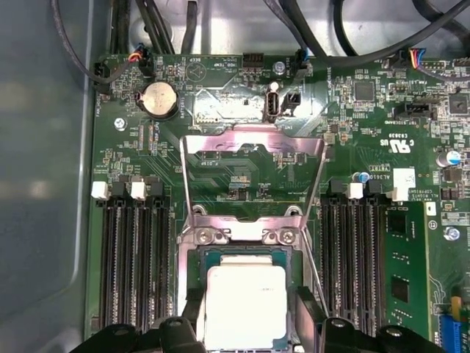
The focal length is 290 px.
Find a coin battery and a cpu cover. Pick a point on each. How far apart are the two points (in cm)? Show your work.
Coin battery: at (159, 99), depth ≈ 16.8 cm
Cpu cover: at (251, 137), depth ≈ 17.1 cm
Gap across the image ≈ 5.7 cm
Depth gap = 17.1 − 16.8 = 0.3 cm
Total distance = √(gap across the image² + depth gap²) = √(5.7² + 0.3²) = 5.7 cm
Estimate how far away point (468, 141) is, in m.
0.174
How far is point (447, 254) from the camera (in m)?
0.168
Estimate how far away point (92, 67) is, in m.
0.171
